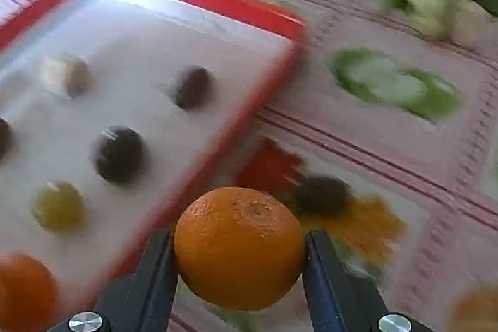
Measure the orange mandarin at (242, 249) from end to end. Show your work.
True size ≈ 3.4 cm
Edge pixels: (173, 249), (304, 249)
Size in pixels = 304 - 173 = 131 px
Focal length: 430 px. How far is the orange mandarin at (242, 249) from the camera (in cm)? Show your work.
Distance = focal length × true size / size in pixels = 430 × 3.4 / 131 = 11.2 cm
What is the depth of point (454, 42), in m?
0.271
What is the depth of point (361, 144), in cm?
22.2
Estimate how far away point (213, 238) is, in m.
0.105
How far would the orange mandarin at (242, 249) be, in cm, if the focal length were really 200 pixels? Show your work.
Distance = focal length × true size / size in pixels = 200 × 3.4 / 131 = 5.2 cm
